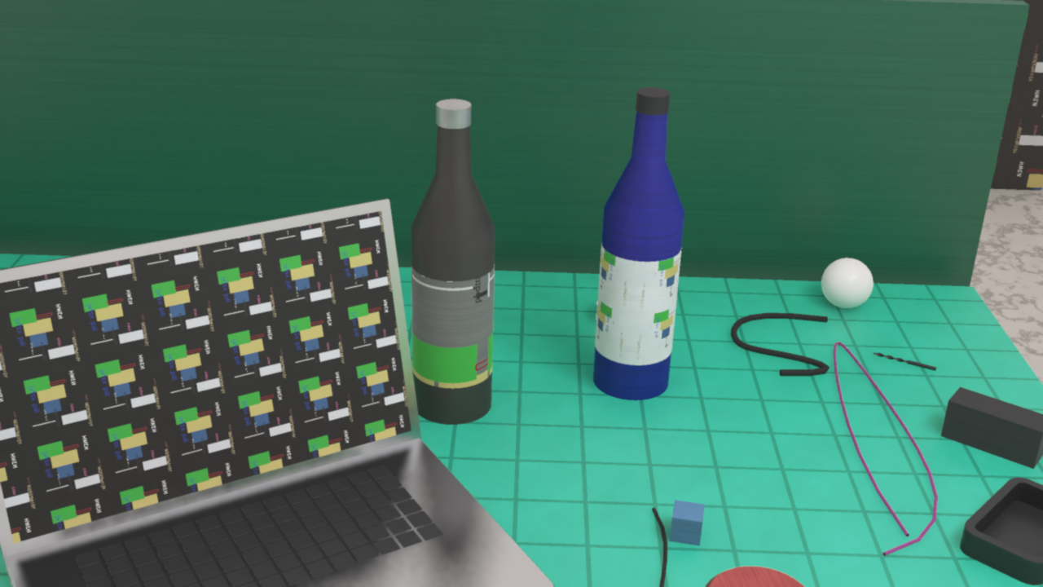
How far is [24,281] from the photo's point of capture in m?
0.931

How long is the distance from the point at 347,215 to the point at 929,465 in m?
0.571

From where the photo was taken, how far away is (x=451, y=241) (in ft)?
3.541

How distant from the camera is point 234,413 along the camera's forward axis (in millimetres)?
1028

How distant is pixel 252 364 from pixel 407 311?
35.3 cm

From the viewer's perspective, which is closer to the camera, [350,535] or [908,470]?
[350,535]

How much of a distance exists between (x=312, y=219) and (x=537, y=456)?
295 millimetres

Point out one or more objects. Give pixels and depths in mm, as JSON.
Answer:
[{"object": "tray", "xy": [1009, 531], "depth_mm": 1033}]

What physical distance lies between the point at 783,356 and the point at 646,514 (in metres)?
0.323

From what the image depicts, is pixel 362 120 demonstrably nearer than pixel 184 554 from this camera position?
No

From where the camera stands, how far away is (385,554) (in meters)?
0.969

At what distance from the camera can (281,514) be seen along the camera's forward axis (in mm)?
1009

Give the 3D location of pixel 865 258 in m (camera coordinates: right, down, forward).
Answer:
(0.418, -0.042, 1.498)

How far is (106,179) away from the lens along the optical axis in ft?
4.820

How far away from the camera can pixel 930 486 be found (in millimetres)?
1095

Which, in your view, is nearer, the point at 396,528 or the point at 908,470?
the point at 396,528

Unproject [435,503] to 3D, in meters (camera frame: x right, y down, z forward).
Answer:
(-0.072, 0.175, 1.031)

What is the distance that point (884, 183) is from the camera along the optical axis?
145.4 centimetres
